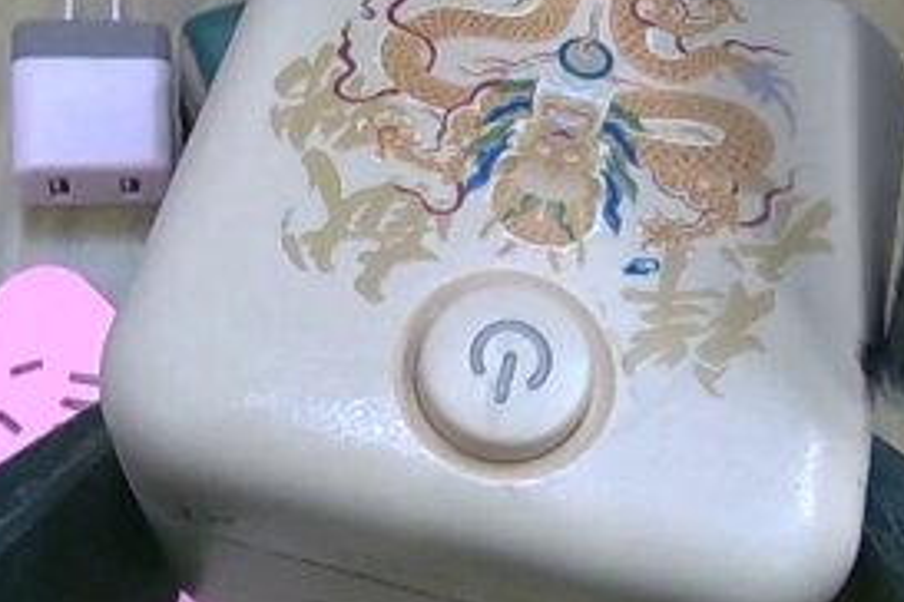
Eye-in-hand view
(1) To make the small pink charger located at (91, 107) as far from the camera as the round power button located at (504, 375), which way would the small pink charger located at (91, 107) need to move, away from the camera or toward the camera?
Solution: Toward the camera
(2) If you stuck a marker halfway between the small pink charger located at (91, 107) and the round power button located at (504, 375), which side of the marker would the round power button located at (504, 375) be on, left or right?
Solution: Right
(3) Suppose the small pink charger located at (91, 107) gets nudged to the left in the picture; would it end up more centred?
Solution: No
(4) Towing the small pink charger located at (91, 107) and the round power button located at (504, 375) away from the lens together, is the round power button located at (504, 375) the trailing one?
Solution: Yes
